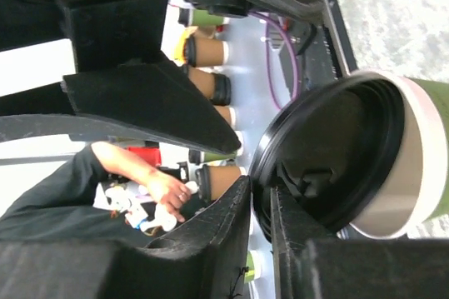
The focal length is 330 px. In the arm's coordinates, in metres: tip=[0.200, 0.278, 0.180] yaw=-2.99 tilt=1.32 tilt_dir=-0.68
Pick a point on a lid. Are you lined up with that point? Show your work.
Lid: pixel (331, 144)
Spot straight below the gripper: (260, 182)
Error right in the picture: about -0.003 m
Error up in the picture: about 0.016 m
Picture right, in the arm's axes = (cos(yaw), sin(yaw)) = (cos(-2.99), sin(-2.99)) = (-0.989, -0.151)
Picture up, in the arm's axes = (-sin(yaw), cos(yaw)) = (0.151, -0.989)
Move = error right * picture right + error up * picture up = -0.003 * (-0.989, -0.151) + 0.016 * (0.151, -0.989) = (0.005, -0.015) m
New position = tip + move = (0.200, 0.278) + (0.005, -0.015) = (0.205, 0.263) m
Distance to move = sqrt(0.005^2 + (-0.015)^2) = 0.016 m
Lined up (within 0.02 m)? 0.016 < 0.02, so yes
